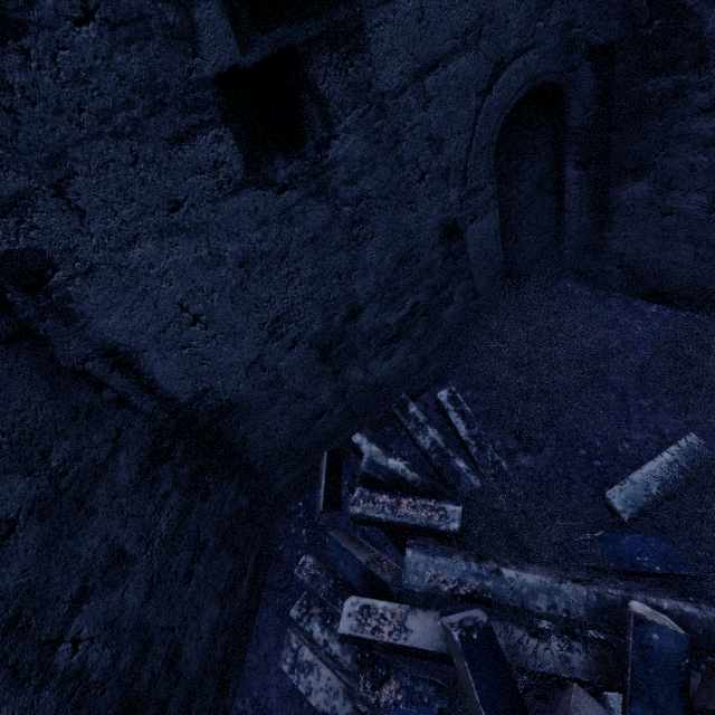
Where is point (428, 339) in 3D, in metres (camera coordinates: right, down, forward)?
(0.64, -0.17, 3.23)

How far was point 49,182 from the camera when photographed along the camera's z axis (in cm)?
155

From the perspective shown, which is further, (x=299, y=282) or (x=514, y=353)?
(x=514, y=353)

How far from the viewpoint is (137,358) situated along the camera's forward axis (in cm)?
203

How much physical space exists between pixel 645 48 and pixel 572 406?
2.42m

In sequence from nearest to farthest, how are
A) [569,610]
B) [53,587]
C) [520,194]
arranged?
[53,587], [569,610], [520,194]

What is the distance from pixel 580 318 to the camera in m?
3.23

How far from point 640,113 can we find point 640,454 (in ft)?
7.91

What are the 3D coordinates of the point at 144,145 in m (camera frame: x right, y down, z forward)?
(-0.99, -0.99, 1.66)

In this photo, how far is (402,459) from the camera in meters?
2.83

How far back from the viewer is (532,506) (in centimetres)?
223

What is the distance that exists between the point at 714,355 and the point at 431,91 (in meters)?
2.57

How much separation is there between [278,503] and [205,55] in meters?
3.04

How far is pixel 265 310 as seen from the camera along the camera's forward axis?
7.57 feet

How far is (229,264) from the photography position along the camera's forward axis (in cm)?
208

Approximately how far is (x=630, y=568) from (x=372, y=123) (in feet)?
9.66

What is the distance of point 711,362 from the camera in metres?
2.55

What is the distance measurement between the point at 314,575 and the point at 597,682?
165cm

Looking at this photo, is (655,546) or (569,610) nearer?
(569,610)

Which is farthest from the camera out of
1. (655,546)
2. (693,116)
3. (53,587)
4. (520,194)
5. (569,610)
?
(520,194)

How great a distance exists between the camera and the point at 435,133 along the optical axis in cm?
241

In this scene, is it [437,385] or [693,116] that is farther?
[437,385]

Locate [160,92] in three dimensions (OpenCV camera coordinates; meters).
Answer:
(-0.89, -1.20, 1.62)
